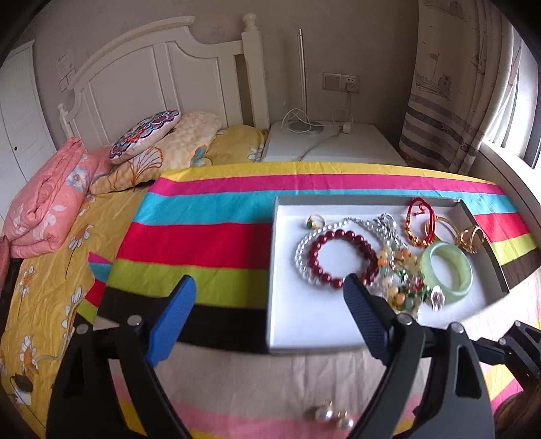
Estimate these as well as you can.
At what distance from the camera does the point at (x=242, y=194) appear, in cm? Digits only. 30.7
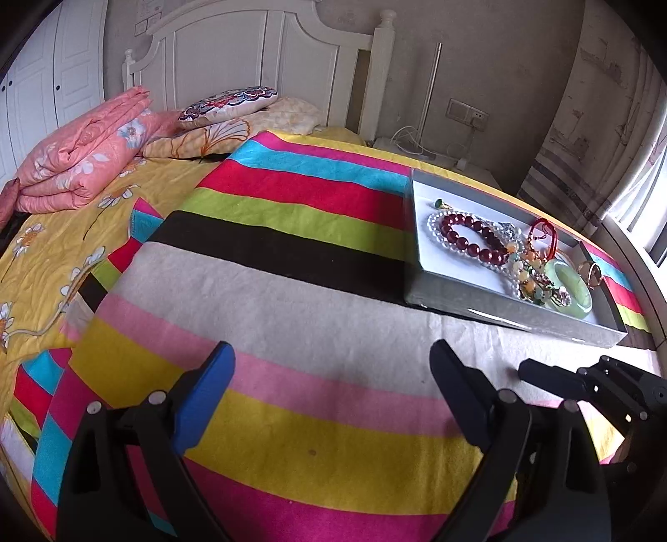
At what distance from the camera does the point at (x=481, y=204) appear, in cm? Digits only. 26.8
